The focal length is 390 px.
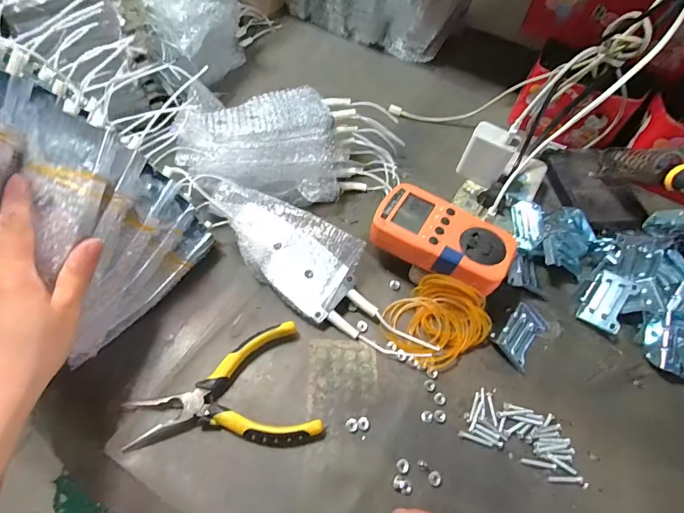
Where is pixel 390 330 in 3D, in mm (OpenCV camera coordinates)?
(46, 70, 371)

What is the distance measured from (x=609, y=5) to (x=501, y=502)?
0.55m

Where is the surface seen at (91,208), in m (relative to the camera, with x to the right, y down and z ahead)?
(-0.181, -0.035, 0.277)

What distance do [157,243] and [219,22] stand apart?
34.0 centimetres

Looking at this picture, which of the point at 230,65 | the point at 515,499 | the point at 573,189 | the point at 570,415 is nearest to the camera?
the point at 515,499

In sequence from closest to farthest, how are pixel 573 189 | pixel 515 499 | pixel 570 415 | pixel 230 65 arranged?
1. pixel 515 499
2. pixel 570 415
3. pixel 573 189
4. pixel 230 65

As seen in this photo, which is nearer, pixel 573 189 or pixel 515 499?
pixel 515 499

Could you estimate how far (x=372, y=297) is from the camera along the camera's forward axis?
400 millimetres

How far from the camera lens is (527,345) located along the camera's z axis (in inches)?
14.82

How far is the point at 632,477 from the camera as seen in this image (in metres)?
0.33

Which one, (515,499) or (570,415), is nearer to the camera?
(515,499)

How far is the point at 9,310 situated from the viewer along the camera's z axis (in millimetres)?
235

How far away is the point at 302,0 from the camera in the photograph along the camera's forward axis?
2.123ft

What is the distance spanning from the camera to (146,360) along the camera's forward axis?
0.34m

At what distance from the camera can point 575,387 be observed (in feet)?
1.19

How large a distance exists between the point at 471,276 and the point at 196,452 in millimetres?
275

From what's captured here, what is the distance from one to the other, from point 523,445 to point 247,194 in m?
0.33

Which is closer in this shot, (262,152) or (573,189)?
(262,152)

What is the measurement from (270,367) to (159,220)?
0.16 m

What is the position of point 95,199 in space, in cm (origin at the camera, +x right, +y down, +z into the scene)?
(-17.9, -4.1, 27.8)

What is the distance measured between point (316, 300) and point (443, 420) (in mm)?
151

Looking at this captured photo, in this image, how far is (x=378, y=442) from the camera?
0.32 meters

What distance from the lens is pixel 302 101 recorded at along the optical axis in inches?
16.47
